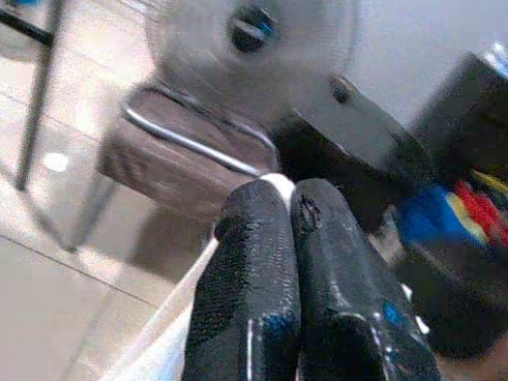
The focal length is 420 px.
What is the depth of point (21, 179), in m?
1.208
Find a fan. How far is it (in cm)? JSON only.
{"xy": [252, 20], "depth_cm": 92.6}
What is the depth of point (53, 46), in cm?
100.1
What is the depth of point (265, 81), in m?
1.005
